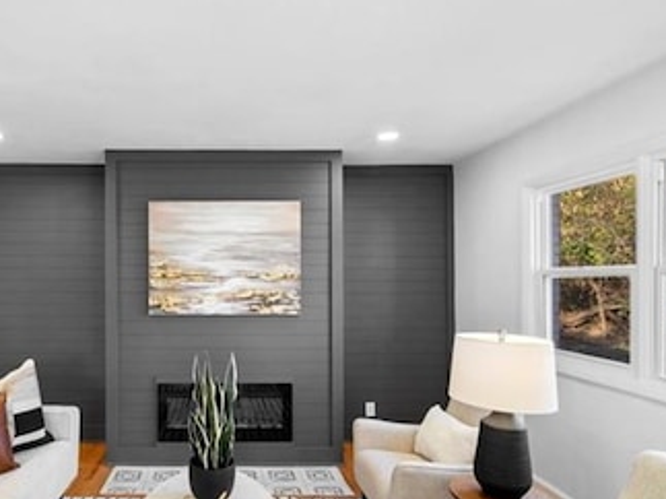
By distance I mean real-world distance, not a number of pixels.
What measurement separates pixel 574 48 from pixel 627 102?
27.0 inches

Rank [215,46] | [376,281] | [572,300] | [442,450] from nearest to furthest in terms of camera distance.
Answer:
[215,46]
[442,450]
[572,300]
[376,281]

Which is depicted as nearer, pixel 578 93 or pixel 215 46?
pixel 215 46

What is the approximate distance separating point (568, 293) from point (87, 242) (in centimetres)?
375

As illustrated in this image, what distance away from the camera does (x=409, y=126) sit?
3655mm

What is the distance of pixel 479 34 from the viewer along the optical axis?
234 centimetres

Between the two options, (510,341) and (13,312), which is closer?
(510,341)

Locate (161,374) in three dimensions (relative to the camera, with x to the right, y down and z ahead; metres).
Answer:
(-1.41, 1.02, 3.74)

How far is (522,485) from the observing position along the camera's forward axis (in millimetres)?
2272

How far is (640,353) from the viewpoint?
303cm

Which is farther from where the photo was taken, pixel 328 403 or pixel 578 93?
pixel 328 403

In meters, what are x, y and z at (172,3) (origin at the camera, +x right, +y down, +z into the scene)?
(-0.61, -0.91, 1.79)

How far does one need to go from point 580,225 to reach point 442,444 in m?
1.74

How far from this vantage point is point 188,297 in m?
3.82

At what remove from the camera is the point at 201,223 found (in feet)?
12.7

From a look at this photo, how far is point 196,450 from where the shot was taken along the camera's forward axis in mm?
1989

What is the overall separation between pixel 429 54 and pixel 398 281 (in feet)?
8.65

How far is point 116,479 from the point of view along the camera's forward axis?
326cm

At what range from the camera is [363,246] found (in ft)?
15.7

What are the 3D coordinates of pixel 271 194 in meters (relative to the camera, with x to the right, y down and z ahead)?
(-0.56, -0.43, 4.06)

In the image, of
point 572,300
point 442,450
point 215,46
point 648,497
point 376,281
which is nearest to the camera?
point 648,497

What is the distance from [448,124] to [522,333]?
1557mm

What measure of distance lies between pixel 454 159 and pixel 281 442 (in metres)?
2.87
